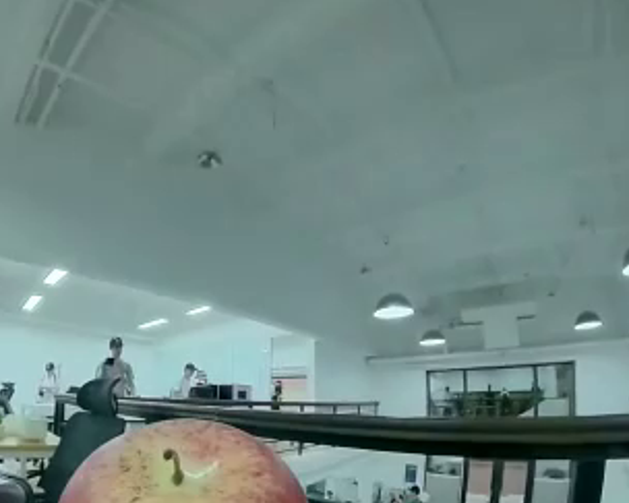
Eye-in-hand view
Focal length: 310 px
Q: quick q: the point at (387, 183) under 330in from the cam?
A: yep
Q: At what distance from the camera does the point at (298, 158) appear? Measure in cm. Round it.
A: It's about 373cm away.
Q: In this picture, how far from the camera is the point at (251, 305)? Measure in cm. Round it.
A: Approximately 420cm.
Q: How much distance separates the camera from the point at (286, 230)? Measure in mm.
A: The point at (286, 230) sits about 4904mm away.
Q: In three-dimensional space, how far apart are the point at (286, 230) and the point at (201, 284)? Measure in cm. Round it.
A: Around 175cm.
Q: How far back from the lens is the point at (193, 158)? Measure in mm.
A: Roughly 3468mm.
